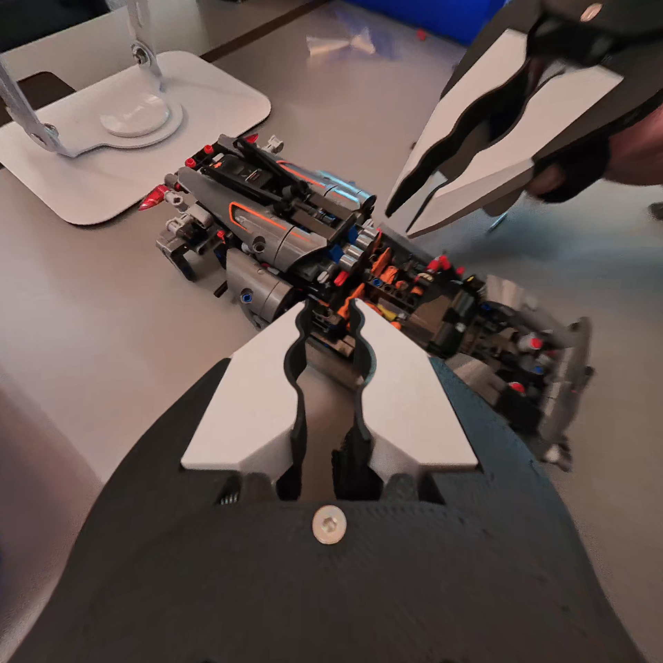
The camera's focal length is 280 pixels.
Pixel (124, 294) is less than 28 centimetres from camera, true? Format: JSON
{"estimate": true}
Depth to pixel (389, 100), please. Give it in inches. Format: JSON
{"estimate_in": 12.0}
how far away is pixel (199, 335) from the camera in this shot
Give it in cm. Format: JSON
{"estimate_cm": 19.3}
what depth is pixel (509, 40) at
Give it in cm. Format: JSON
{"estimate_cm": 14.2}
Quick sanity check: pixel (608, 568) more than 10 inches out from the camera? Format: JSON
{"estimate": false}
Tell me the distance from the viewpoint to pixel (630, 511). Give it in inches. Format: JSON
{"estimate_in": 6.3}
